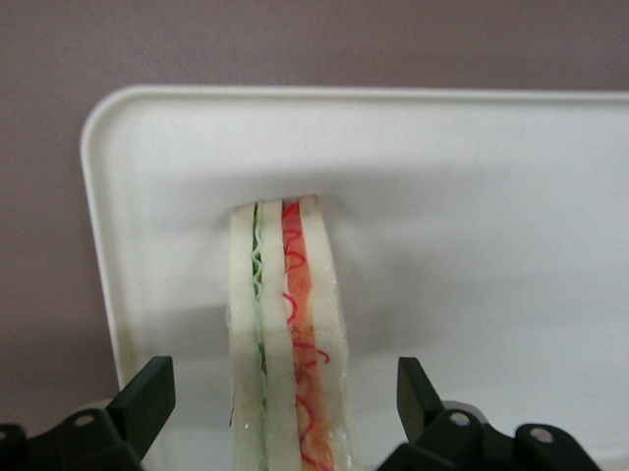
(1) Say the move that gets the fingers lined up with the tray at pixel 491,216.
Solution: right by 11.6 cm, up by 5.6 cm
(2) Say the move that gets the fingers lined up with the sandwich at pixel 287,334.
Solution: left by 0.1 cm, up by 1.1 cm
(3) Would the tray at pixel 491,216 remain out ahead of the end effector after it moves 4 cm forward?
Solution: yes
(4) How far forward of the tool tip is the sandwich at pixel 287,334, along the tool axis?
Solution: 0.5 cm
